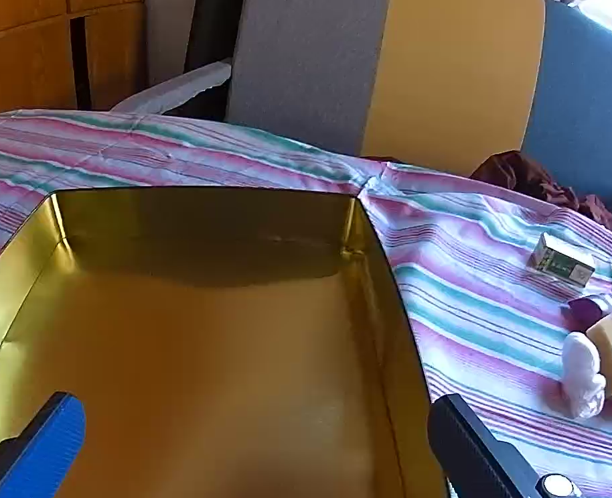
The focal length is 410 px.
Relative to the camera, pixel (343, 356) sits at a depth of twenty-seven centimetres.
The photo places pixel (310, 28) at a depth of ninety-one centimetres.
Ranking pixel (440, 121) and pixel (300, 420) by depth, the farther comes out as pixel (440, 121).
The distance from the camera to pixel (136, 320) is twenty-seven centimetres.
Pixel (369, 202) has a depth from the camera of forty-four centimetres.
